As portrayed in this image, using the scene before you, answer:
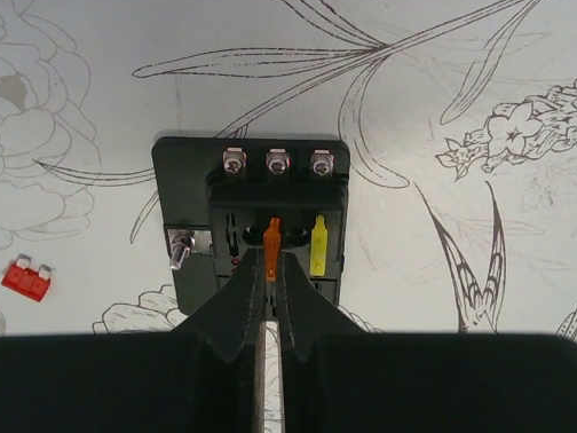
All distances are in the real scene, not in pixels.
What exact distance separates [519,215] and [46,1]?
0.181 m

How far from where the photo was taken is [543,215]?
0.172 meters

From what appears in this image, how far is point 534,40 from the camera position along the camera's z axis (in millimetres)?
137

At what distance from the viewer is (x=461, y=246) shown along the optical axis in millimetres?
182

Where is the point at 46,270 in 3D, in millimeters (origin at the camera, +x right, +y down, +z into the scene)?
(-110, 25, 200)

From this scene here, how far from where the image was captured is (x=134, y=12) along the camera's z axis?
13.7 centimetres

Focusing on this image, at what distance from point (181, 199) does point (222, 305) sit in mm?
81

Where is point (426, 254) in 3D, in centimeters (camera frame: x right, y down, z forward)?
(5.6, 1.6, 18.5)

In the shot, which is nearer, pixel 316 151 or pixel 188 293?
pixel 316 151

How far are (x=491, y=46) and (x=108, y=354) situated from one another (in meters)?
0.144

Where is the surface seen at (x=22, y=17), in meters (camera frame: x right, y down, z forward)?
(-0.086, -0.064, 0.139)

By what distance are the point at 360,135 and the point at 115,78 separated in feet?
0.283

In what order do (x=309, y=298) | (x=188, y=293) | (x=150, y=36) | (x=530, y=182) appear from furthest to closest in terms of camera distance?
(x=188, y=293) > (x=530, y=182) > (x=150, y=36) > (x=309, y=298)

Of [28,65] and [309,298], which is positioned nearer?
[309,298]

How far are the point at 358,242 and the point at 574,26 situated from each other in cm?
10.1

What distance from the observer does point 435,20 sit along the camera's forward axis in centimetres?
13.5

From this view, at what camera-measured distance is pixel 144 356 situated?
0.111 ft

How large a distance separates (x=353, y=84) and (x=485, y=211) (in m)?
0.072

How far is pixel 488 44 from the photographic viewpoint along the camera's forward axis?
0.452 feet

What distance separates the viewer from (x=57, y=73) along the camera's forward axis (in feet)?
0.488

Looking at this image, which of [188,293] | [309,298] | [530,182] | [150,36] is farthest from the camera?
[188,293]

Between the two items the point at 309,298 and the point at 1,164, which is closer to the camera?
the point at 309,298

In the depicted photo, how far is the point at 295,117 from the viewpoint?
0.154m
